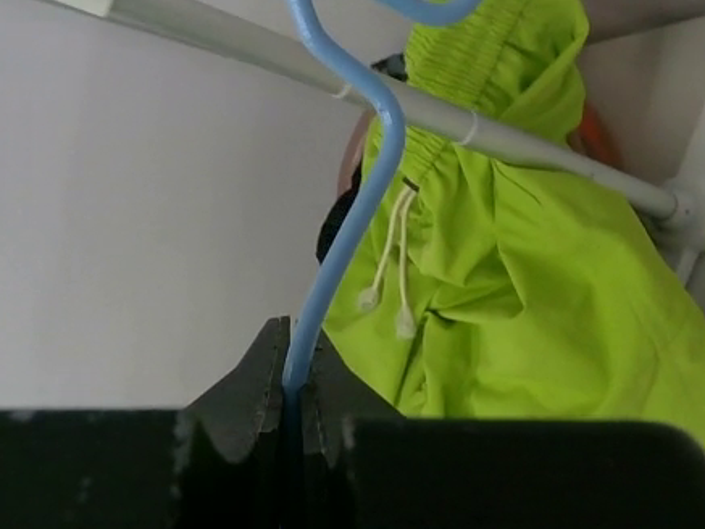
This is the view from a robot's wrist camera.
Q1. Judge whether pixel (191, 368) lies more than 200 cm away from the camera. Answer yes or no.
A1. no

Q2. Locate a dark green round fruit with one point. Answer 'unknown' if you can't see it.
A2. unknown

